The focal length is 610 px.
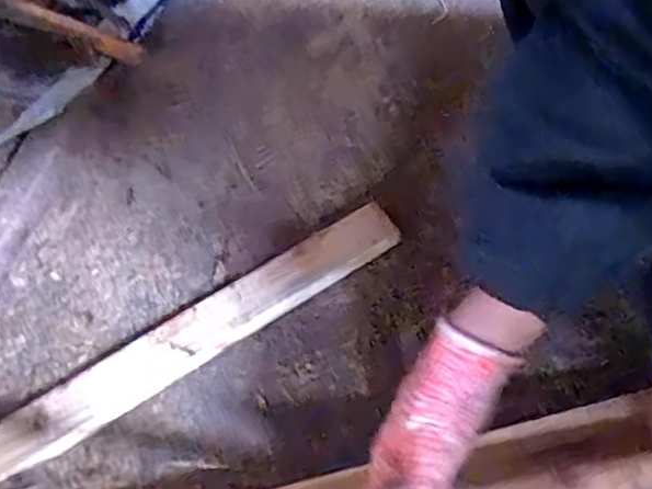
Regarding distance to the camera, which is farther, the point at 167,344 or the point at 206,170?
the point at 206,170

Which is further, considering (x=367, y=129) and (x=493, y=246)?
(x=367, y=129)

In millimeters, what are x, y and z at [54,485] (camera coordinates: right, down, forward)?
(-238, 214, 578)

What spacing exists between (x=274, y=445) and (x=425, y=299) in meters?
0.20

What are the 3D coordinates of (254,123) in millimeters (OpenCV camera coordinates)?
(-83, -146, 763)

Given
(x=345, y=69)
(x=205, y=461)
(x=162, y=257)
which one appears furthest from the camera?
(x=345, y=69)

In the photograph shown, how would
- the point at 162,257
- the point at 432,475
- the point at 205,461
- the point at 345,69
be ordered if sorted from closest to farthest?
the point at 432,475, the point at 205,461, the point at 162,257, the point at 345,69

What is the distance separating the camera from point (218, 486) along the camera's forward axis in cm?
56.7

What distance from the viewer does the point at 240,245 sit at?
0.68 m

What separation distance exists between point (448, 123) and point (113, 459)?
0.48m

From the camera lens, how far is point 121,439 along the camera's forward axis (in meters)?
0.60

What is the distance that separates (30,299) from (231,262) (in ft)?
0.71

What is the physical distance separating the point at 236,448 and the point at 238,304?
138mm

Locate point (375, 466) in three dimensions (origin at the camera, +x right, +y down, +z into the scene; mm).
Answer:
(32, 141, 383)

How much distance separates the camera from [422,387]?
356mm

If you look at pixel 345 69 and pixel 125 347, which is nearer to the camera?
pixel 125 347

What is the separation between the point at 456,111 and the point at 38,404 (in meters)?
0.52

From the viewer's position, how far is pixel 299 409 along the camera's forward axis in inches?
22.96

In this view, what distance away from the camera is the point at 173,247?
0.71m

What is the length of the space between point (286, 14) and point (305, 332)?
1.531 ft

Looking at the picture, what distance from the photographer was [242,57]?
81.8cm

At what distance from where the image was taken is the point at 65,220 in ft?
2.44

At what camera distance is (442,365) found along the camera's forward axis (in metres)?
0.36
